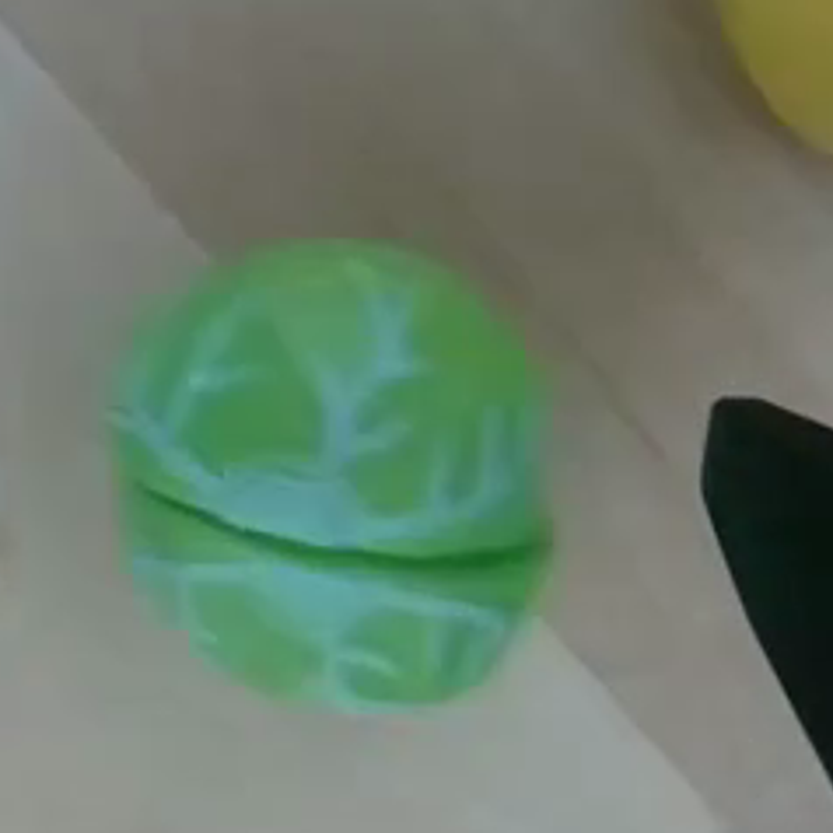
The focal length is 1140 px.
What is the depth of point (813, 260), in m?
0.143
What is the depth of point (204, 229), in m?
0.146
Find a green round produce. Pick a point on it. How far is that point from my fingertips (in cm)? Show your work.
Where the fingertips would meet: pixel (359, 462), depth ≈ 11.0 cm
Green round produce: pixel (334, 390), depth ≈ 11.2 cm
Ahead = object depth − fingertip depth = 11.2 − 11.0 = 0.2 cm
Right of the fingertips ≈ -0.2 cm
Down from the fingertips ≈ -0.7 cm
Distance = √(ahead² + right² + down²) = √(0.2² + (-0.2)² + (-0.7)²) = 0.8 cm
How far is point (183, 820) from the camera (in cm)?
15.8
